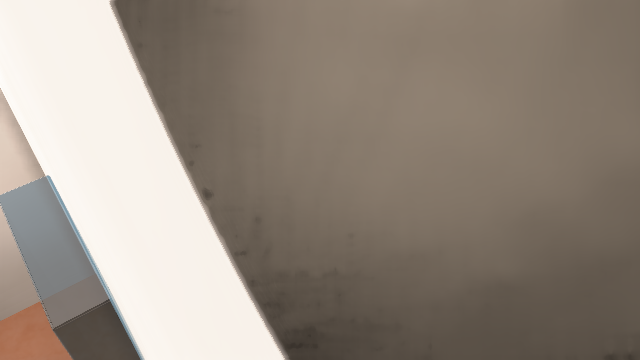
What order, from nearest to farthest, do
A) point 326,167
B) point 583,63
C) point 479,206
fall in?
1. point 583,63
2. point 479,206
3. point 326,167

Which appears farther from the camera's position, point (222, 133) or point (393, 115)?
point (222, 133)

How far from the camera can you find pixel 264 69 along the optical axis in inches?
6.41

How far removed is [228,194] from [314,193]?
0.093 metres

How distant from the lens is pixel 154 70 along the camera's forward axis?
27.2 cm

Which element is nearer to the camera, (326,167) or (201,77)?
(326,167)

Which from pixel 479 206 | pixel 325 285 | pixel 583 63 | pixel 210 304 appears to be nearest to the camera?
pixel 210 304

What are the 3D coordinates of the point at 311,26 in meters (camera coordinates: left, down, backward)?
(0.002, -0.035, -0.130)

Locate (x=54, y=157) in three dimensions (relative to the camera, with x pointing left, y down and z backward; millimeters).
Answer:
(64, -5, -138)

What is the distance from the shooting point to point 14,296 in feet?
5.836

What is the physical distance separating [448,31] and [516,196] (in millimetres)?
30

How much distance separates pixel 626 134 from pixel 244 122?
0.458 ft

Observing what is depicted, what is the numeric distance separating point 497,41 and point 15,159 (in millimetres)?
1647

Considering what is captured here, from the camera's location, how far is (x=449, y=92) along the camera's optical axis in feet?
0.328

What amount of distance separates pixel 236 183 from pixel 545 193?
0.163 metres

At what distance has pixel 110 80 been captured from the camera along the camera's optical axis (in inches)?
0.94

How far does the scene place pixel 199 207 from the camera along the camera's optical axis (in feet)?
0.065

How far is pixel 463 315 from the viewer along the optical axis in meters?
0.129

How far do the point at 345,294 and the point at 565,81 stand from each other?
0.122 meters

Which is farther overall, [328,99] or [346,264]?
[346,264]

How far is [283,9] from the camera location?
0.138 m

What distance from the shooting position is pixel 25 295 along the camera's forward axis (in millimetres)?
1802

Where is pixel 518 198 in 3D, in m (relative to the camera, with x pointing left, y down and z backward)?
(-0.034, 0.003, -0.097)
